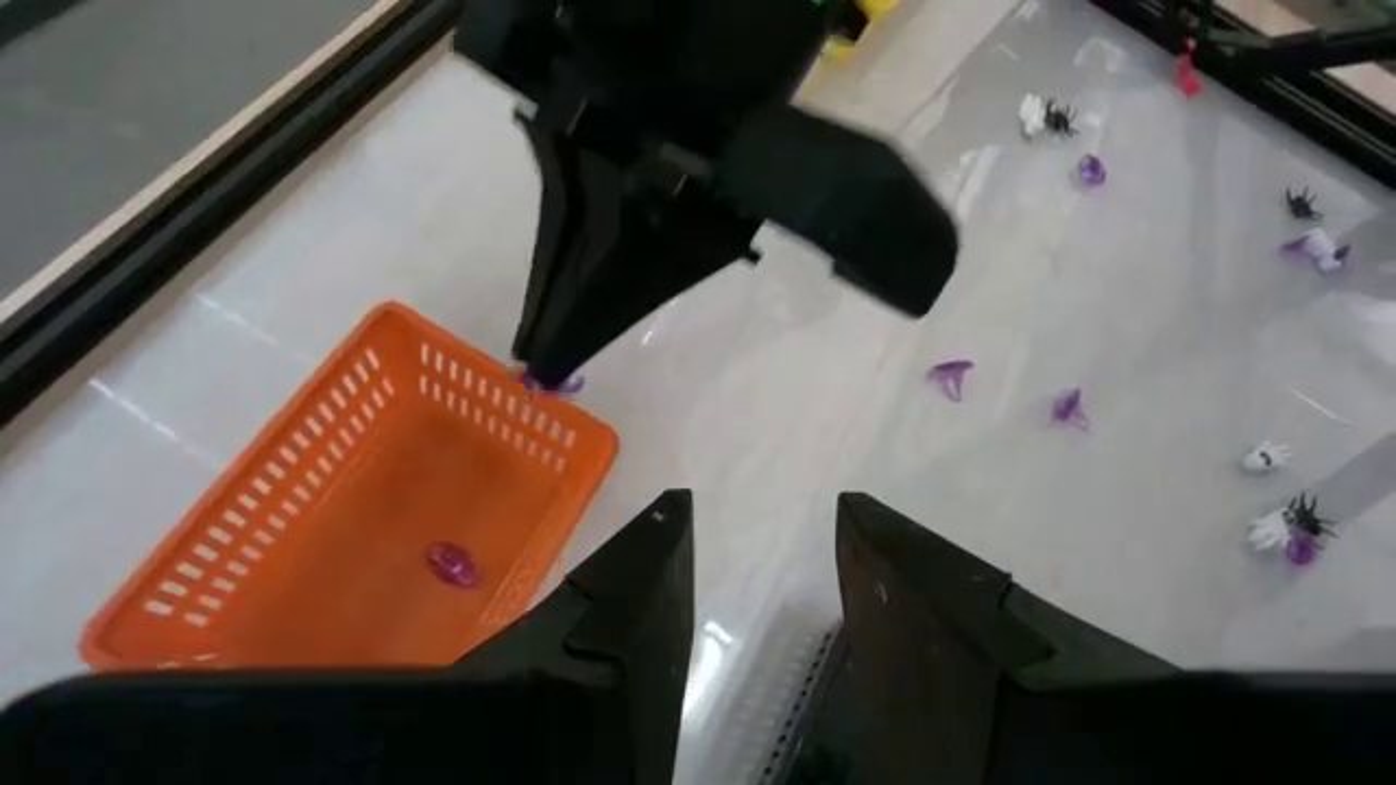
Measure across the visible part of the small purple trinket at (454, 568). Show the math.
Actual size ≈ 2.4 cm
Edge pixels: (431, 545), (471, 585)
Size in pixels = √((471 - 431)² + (585 - 545)²) = 57 px
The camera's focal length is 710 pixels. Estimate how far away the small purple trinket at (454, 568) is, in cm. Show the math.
Depth = focal length · actual size / size in pixels = 710 · 2.4 / 57 = 29.9 cm
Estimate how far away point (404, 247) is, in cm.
35.6
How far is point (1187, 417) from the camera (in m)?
0.450
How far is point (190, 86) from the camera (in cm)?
133.2
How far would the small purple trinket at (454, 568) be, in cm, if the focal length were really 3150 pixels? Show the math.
Depth = focal length · actual size / size in pixels = 3150 · 2.4 / 57 = 132.6 cm
